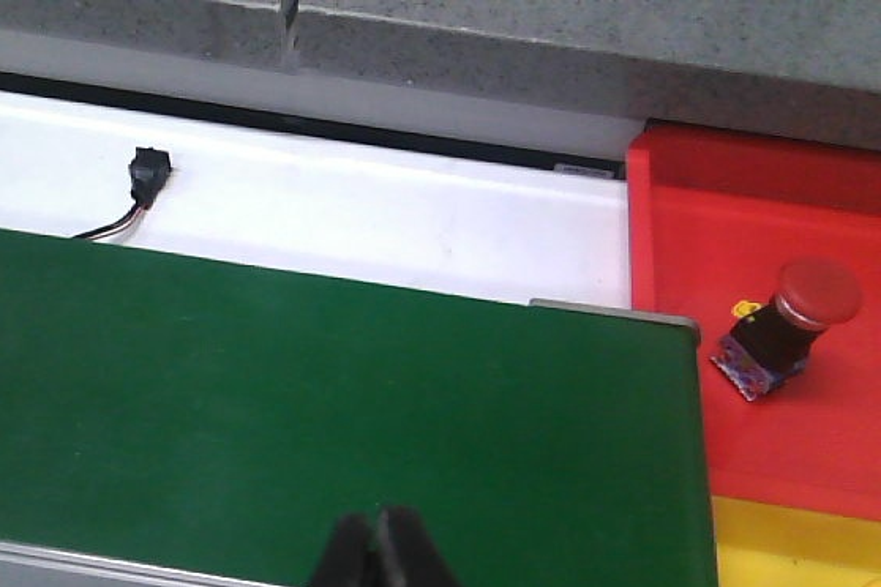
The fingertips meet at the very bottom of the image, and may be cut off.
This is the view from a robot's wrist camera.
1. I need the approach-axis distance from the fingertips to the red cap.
The red cap: 9.7 inches.
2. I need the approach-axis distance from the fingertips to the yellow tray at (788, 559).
The yellow tray: 8.2 inches.
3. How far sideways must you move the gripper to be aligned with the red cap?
It comes to 8.1 inches to the right.
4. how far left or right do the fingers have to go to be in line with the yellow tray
7.7 inches to the right or so.
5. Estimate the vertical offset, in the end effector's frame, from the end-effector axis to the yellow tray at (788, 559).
You'd move 5.7 inches down.
